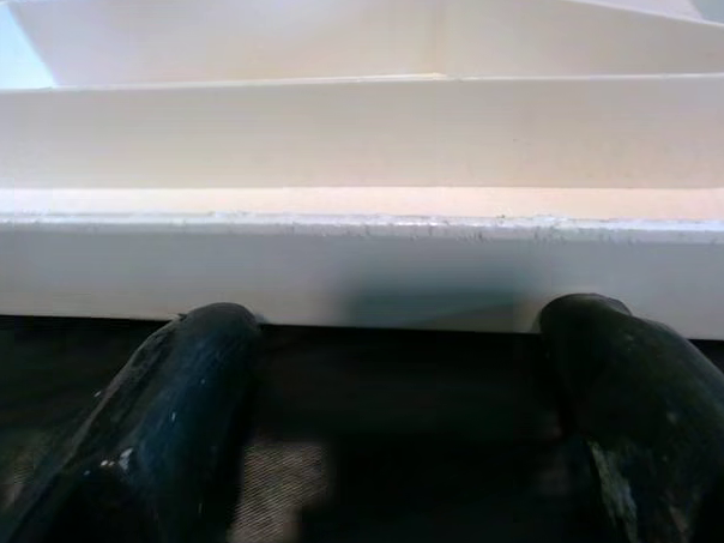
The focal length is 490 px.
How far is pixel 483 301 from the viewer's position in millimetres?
92

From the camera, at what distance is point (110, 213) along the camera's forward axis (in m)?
0.079

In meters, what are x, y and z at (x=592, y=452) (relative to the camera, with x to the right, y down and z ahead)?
(0.038, 0.030, 0.080)

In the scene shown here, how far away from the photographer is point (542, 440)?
0.295 feet

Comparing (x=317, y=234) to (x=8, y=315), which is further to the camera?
(x=8, y=315)

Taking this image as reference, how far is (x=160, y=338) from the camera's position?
0.074 m

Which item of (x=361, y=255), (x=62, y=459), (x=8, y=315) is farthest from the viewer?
(x=8, y=315)

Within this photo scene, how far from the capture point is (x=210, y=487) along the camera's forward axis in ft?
0.265

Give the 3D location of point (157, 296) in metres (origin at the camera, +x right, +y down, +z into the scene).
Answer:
(-0.042, 0.005, 0.099)

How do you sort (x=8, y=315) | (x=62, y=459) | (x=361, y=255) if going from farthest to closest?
(x=8, y=315)
(x=361, y=255)
(x=62, y=459)

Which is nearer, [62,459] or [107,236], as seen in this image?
[62,459]

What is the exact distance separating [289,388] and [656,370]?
0.063m

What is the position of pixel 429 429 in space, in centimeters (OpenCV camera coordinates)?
(1.3, 3.0, 9.3)

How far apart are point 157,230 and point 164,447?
3.5 centimetres

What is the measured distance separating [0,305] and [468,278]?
102 mm

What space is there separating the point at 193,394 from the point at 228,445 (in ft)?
0.073

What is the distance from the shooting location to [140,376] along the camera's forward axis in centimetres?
6.6

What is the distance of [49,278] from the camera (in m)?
0.097

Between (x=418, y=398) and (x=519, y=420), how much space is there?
0.019 m

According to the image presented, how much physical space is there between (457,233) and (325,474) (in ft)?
0.165

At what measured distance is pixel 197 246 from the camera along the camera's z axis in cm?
8.3

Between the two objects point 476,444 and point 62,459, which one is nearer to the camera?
point 62,459

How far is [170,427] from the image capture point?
6.4 centimetres
